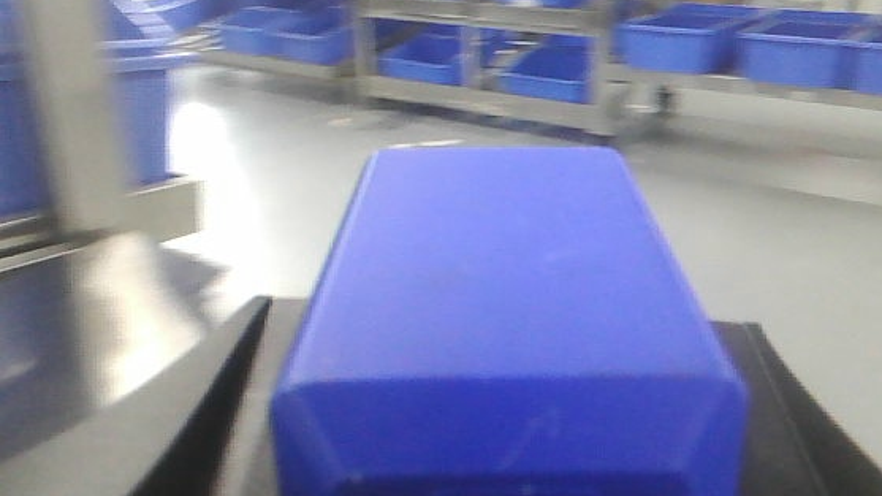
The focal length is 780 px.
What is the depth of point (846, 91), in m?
2.581
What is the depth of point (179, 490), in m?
0.081
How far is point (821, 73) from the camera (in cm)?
260.3
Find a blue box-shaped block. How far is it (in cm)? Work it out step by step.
Location: (475, 412)
Endpoints: (282, 375), (738, 379)
Apparent span = sqrt((738 - 282)^2 + (379 - 375)^2) = 456 px
Real span ≈ 4.4 cm
Distance from the camera = focal length * real span / apparent span = 780 * 4.4 / 456 = 7.5 cm
